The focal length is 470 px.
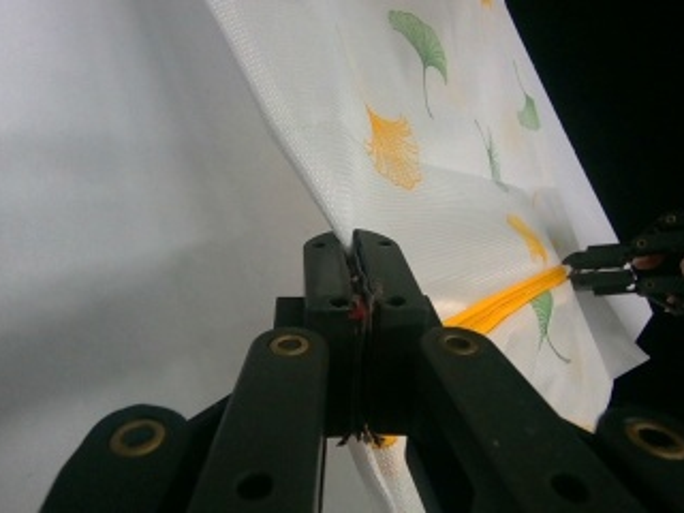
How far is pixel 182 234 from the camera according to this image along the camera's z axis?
14.7 centimetres

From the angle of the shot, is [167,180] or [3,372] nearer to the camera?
[3,372]

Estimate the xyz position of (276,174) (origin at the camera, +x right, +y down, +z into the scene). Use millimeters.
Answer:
(-27, -34, 188)

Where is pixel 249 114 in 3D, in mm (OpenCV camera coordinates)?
(-38, -58, 187)

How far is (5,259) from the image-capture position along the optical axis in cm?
10.7

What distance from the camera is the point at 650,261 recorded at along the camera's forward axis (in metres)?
0.34

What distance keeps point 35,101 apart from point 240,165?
0.07 m

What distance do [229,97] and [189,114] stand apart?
24 millimetres

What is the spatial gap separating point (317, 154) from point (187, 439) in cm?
9.2

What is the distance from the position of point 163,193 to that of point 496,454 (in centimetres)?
12.7

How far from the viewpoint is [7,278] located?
10.6cm

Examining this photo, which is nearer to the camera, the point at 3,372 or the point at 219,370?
the point at 3,372

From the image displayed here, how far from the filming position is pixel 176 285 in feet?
0.46

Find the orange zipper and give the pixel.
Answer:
(503, 306)

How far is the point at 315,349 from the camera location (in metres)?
0.07

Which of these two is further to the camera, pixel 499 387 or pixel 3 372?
pixel 3 372

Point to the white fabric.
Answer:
(407, 137)

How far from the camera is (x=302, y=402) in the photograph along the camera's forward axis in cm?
6.1

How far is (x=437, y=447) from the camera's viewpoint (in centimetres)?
7.1
